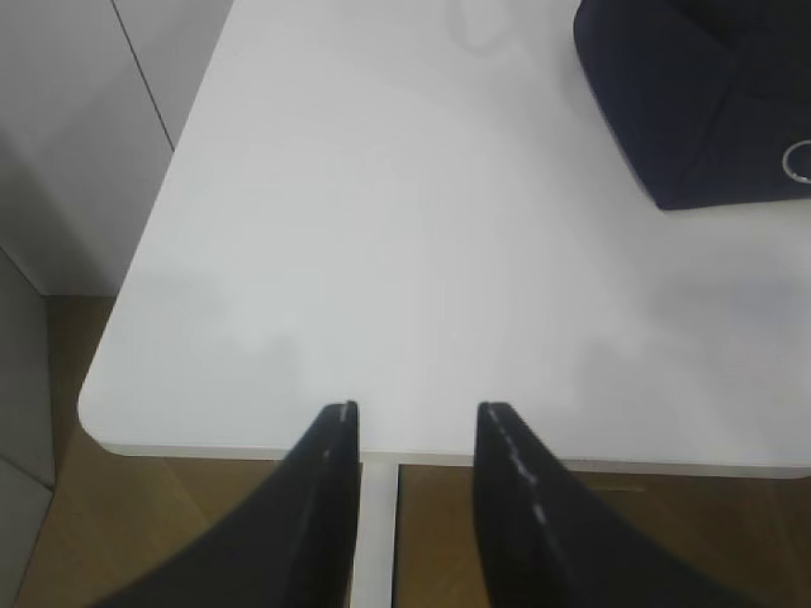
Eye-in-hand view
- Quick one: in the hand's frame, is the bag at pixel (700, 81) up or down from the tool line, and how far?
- 51 mm up
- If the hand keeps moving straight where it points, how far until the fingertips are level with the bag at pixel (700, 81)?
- 288 mm
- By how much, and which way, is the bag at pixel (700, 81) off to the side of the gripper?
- 169 mm right
